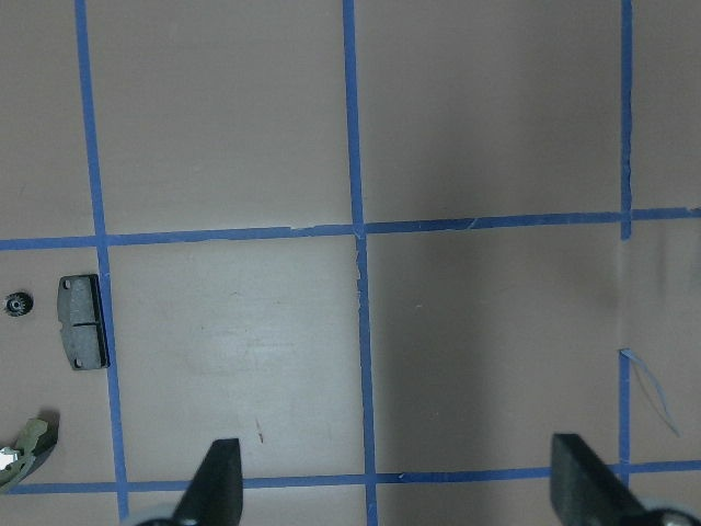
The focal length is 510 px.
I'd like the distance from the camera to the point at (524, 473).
48.1 cm
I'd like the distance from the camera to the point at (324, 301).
47.2 cm
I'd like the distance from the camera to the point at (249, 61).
45.4 cm
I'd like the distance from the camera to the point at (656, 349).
47.0 cm
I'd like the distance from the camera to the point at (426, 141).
45.7 cm
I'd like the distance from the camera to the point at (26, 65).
45.7 cm
